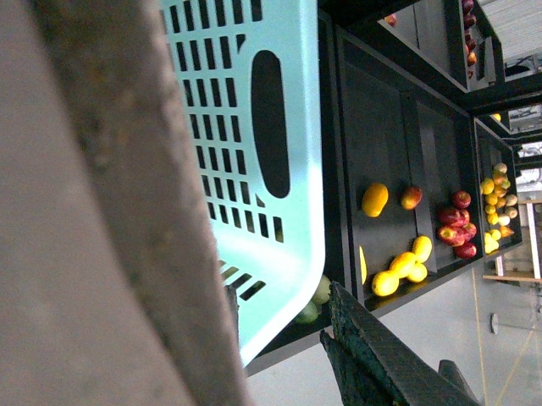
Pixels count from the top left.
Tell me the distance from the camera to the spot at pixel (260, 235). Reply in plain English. About 27.6 centimeters from the camera.
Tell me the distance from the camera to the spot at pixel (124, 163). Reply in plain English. About 7.0 centimeters from the camera.
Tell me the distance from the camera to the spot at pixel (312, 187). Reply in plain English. About 23.3 centimeters from the camera.
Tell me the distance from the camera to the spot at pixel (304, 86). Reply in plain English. About 21.0 centimeters from the camera.
